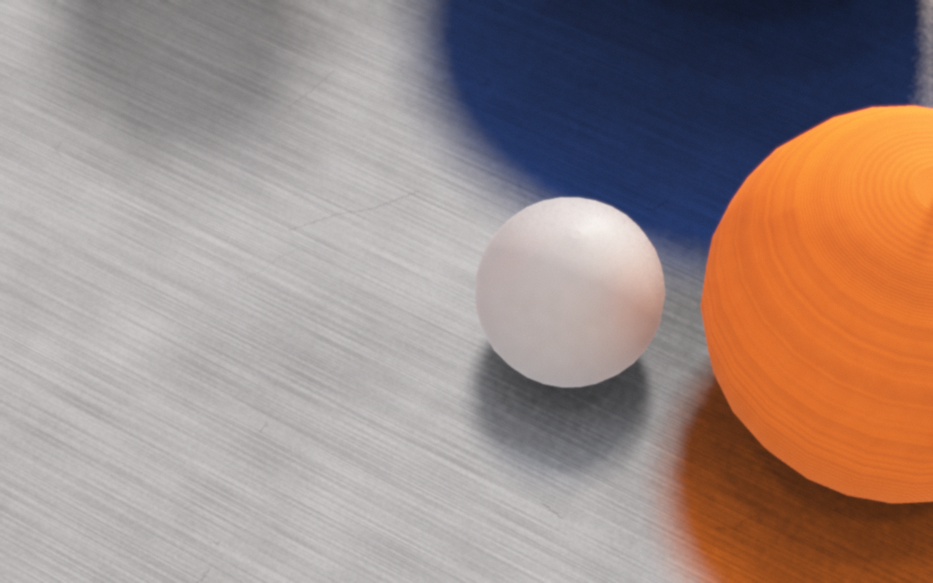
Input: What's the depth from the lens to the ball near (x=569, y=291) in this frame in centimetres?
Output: 37.5 centimeters.
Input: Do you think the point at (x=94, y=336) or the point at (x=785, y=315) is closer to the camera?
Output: The point at (x=785, y=315).
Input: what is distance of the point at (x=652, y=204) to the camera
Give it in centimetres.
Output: 43.4 centimeters.
